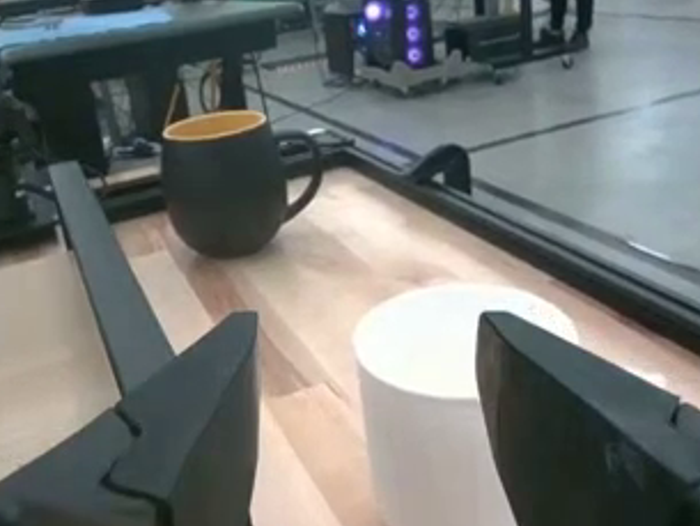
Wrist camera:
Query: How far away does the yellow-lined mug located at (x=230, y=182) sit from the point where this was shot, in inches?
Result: Maybe 23.0 in.
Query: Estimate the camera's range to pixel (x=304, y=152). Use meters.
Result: Depth: 0.833 m.
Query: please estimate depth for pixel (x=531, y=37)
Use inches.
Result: That's 193.0 in.
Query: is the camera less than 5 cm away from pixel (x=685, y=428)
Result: no
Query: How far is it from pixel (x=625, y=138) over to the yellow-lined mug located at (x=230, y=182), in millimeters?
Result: I get 3326 mm.
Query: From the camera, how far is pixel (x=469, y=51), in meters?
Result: Looks like 4.823 m.
